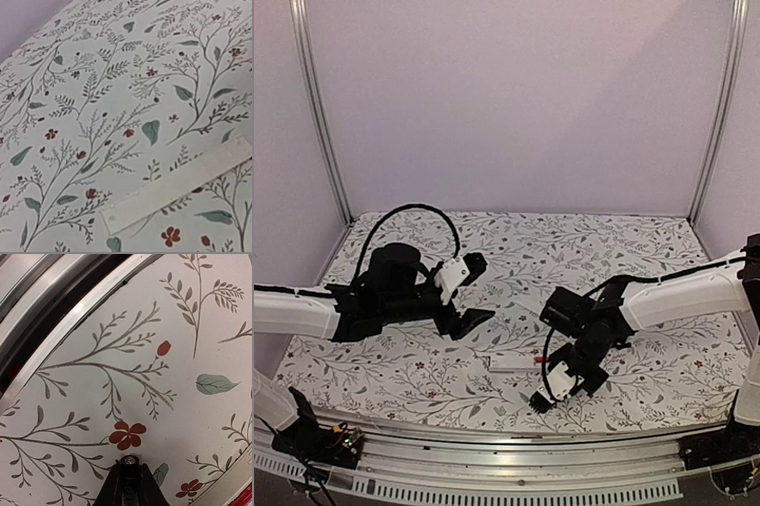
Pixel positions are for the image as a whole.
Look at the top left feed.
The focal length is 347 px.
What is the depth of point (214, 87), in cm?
37.7
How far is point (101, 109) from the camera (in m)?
0.401
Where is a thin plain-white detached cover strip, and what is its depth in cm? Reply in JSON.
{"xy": [182, 184], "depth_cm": 30.7}
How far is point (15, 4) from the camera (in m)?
0.553
